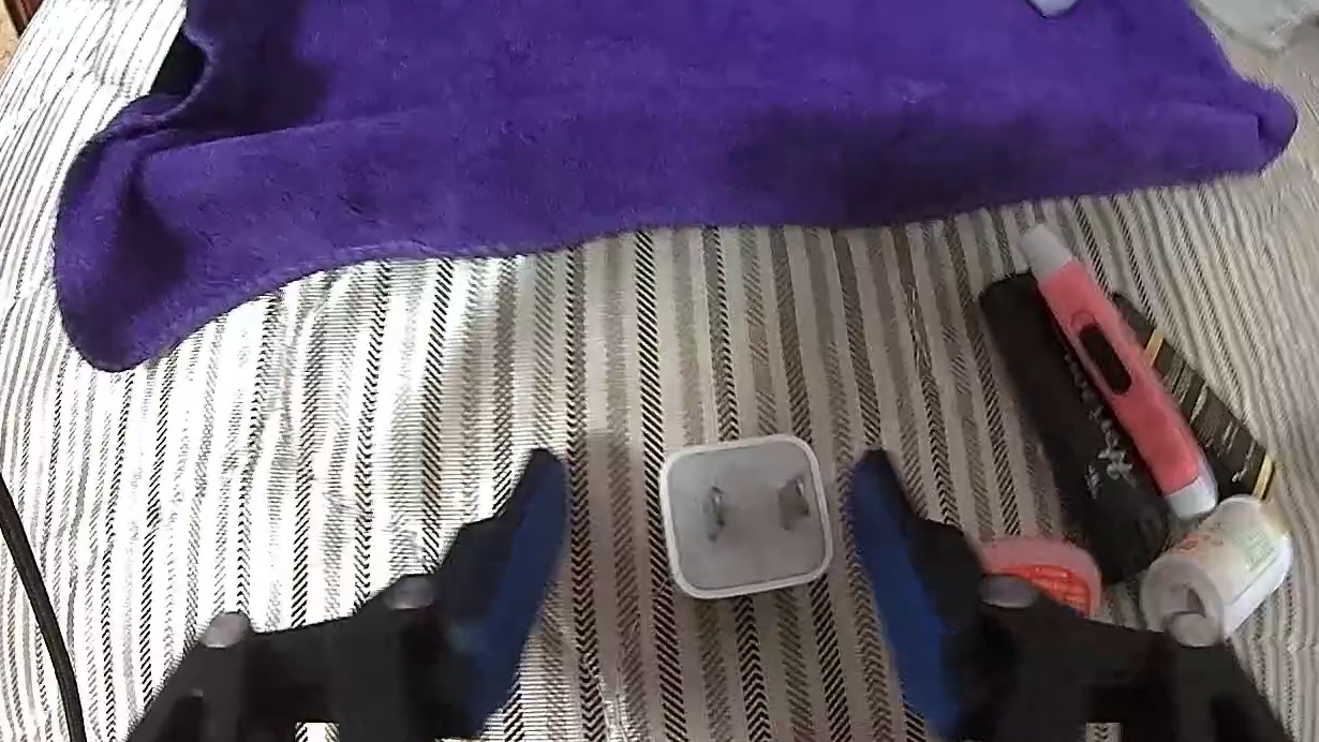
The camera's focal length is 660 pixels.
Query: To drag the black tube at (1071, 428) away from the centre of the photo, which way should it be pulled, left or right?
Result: right
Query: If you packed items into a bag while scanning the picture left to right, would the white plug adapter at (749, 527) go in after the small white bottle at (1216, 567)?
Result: no
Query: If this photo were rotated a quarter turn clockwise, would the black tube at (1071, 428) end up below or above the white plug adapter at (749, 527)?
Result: below
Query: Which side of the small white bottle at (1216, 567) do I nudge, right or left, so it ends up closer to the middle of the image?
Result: right
